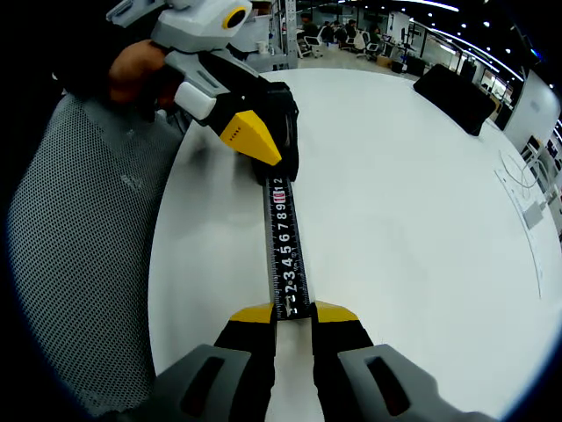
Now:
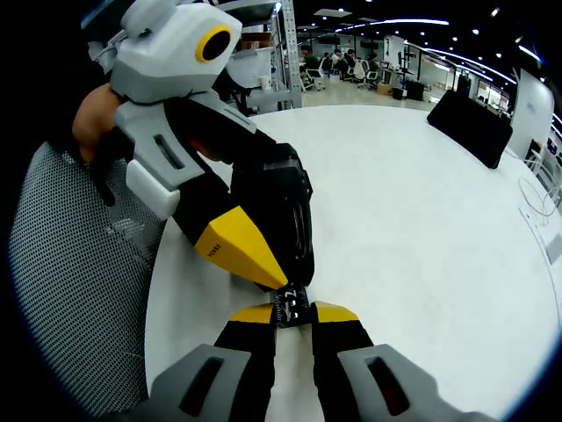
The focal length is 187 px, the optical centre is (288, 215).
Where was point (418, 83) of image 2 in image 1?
[420, 60]
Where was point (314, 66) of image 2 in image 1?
[313, 33]
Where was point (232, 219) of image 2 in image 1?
[249, 114]
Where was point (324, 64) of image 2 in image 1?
[323, 32]
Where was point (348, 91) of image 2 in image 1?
[346, 61]
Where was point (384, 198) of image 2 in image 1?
[360, 134]
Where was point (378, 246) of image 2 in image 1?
[353, 163]
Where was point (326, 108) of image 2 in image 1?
[319, 70]
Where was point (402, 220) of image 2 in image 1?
[374, 150]
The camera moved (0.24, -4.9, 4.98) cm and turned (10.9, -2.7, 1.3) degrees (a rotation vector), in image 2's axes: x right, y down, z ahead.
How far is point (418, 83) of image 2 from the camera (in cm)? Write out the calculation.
Same point in image 1: (420, 60)
Lens distortion: too large to triangulate
Depth ~ 281.4 cm
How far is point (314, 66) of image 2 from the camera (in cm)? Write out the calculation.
Same point in image 1: (313, 33)
Lens distortion: too large to triangulate
Depth ~ 320.2 cm
